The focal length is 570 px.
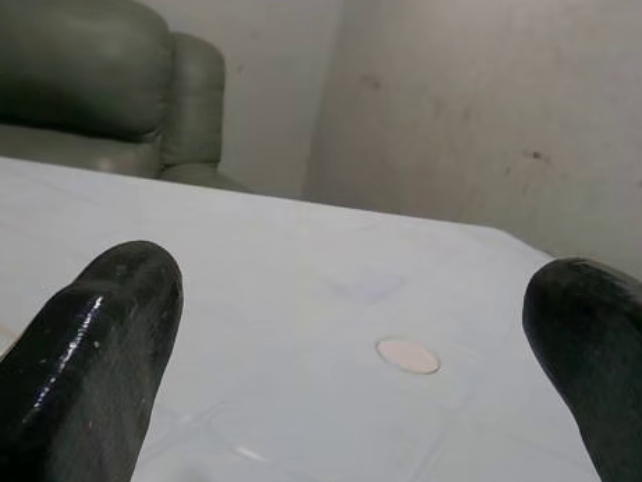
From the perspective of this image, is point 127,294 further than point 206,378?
No

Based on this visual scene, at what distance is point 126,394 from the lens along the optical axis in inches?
3.00

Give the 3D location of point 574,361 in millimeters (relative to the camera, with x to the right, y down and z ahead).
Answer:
(40, 19, 89)

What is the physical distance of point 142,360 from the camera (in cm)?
8.3

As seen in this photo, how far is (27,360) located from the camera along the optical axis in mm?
64

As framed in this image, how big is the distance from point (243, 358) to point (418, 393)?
0.411 ft

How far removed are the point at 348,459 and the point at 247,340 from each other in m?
0.126

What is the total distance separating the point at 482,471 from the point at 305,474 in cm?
11.0

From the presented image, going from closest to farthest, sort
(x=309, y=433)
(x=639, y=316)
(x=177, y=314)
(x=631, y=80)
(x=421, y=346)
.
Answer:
(x=639, y=316) → (x=177, y=314) → (x=309, y=433) → (x=421, y=346) → (x=631, y=80)

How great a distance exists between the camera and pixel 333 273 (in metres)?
0.579

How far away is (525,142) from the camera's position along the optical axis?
1.027 metres

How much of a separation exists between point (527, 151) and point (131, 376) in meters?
1.042

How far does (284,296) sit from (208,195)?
0.363 meters

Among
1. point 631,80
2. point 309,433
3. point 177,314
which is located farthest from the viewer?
point 631,80

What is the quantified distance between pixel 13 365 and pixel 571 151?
0.993 metres

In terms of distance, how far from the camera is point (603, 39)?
0.892 metres

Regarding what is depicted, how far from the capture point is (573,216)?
3.028ft

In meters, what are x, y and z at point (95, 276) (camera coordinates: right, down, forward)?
(-0.033, 0.005, 0.083)

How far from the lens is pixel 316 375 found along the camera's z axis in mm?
391

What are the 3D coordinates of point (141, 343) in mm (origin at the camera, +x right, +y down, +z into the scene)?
(-26, 15, 81)

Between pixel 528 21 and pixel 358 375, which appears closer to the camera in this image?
pixel 358 375

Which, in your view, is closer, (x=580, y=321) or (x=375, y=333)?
(x=580, y=321)

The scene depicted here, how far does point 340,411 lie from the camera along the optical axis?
1.182 feet
